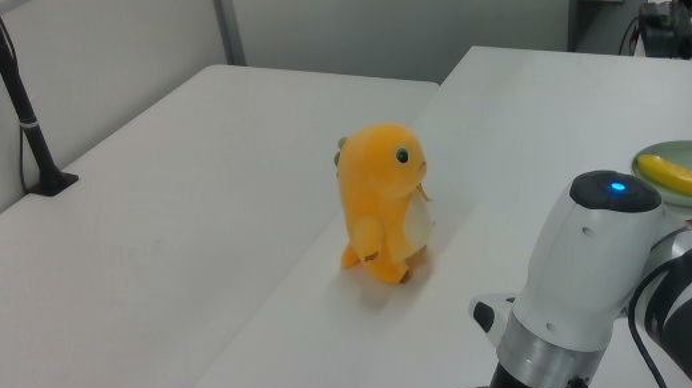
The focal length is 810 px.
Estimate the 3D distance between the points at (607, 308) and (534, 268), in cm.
6.6
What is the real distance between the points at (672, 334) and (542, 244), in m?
0.124
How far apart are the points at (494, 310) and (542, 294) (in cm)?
7.5
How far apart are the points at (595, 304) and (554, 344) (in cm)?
4.8
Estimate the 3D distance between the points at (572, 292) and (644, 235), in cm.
7.0
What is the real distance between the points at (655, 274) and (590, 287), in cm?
6.9
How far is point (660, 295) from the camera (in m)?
0.651
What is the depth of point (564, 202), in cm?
63.2
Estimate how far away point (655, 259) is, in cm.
66.4
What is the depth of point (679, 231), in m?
0.678
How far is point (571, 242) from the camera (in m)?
0.621
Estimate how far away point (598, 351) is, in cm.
66.4
